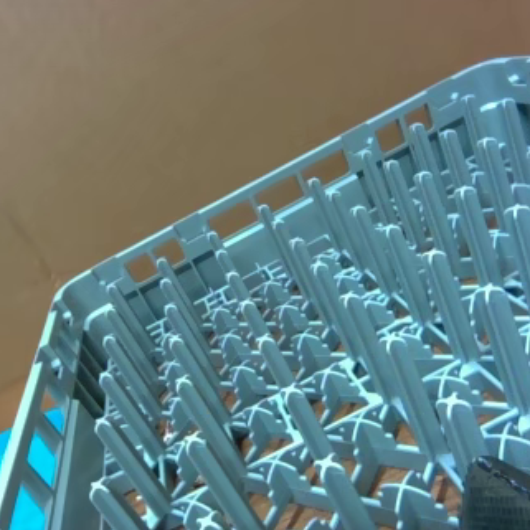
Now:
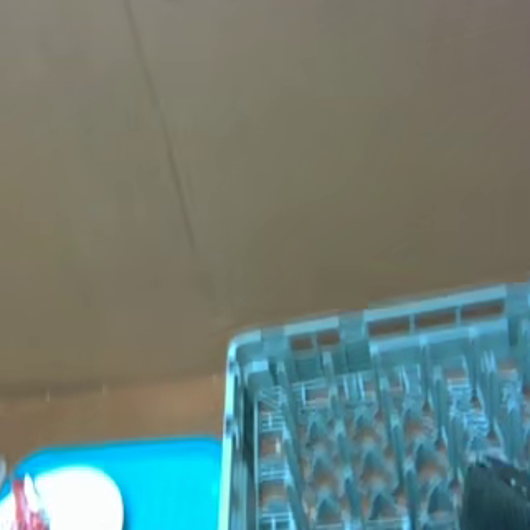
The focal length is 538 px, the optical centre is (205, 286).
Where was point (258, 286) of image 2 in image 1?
[84, 225]
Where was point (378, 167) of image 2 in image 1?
[162, 40]
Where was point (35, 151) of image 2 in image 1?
out of view
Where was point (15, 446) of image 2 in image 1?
out of view
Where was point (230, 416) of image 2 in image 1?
[44, 345]
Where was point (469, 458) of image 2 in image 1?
[344, 308]
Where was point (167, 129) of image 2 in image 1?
out of view
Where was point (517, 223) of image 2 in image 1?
[331, 69]
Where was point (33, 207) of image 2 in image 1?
out of view
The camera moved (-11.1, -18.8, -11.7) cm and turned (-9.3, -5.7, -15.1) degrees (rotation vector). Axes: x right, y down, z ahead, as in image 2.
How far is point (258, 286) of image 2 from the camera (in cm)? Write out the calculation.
In image 1: (84, 225)
Lens distortion: small
With the camera's turn undone = (84, 225) rotated by (9.3, 5.7, 15.1) degrees = (167, 113)
Disparity in y = 113 - 286 = -173 px
Pixels from centre = 113 - 286 = -173 px
Depth = (focal length * move down - pixels from centre * move ahead) / disparity = (538 * (-18.8) - (-173) * (-11.7)) / (-173) = (-10114.4 - 2024.1) / (-173) = -12138.5 / (-173) = 70.2 cm
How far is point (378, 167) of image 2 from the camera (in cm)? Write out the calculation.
In image 1: (162, 40)
Lens distortion: small
With the camera's turn undone = (162, 40) rotated by (9.3, 5.7, 15.1) degrees = (298, -71)
Disparity in y = -71 - 167 = -238 px
Pixels from centre = -71 - 286 = -357 px
Depth = (focal length * move down - pixels from centre * move ahead) / disparity = (538 * (-18.8) - (-357) * (-11.7)) / (-238) = (-10114.4 - 4176.9) / (-238) = -14291.3 / (-238) = 60.0 cm
